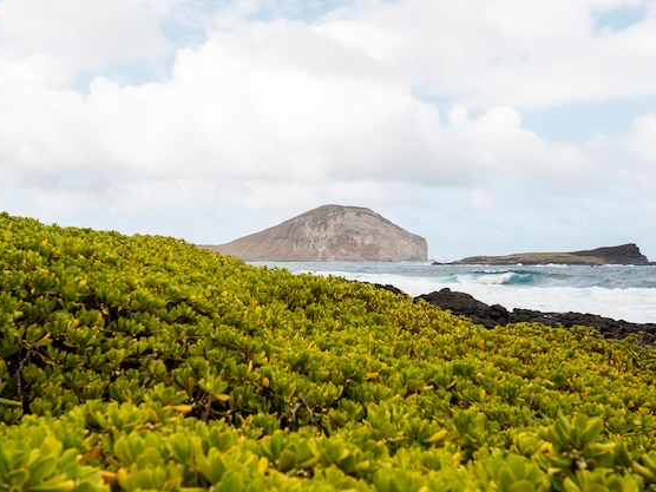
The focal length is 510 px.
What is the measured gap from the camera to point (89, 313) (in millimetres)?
4610

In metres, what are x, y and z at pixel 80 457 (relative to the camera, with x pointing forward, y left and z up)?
(1.97, 0.94, -0.81)

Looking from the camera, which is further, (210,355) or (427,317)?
(427,317)

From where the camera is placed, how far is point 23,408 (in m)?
3.76

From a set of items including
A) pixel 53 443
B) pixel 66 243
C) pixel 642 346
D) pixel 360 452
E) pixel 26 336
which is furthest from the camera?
pixel 642 346

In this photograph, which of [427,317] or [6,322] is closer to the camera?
[6,322]

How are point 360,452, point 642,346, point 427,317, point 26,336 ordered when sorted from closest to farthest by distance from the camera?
point 360,452
point 26,336
point 427,317
point 642,346

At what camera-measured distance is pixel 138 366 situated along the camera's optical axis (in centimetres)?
447

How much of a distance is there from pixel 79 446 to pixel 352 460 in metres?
1.20

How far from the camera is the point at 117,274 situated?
5.80 meters

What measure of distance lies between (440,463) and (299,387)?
5.08ft

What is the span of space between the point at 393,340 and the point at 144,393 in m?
3.43

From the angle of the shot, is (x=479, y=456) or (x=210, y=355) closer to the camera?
(x=479, y=456)

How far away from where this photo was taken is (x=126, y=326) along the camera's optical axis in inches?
185

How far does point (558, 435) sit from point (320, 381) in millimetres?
2242

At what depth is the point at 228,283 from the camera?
771 centimetres

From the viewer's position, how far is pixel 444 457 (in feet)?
8.33

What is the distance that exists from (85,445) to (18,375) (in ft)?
6.50

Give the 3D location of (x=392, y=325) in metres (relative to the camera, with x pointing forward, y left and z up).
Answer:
(7.38, -0.93, -1.15)

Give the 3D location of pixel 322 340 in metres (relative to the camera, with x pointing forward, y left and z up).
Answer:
(5.63, 0.06, -1.04)

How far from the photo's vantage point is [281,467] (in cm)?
225

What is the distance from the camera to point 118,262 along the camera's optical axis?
643 centimetres

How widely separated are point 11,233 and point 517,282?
4870 centimetres
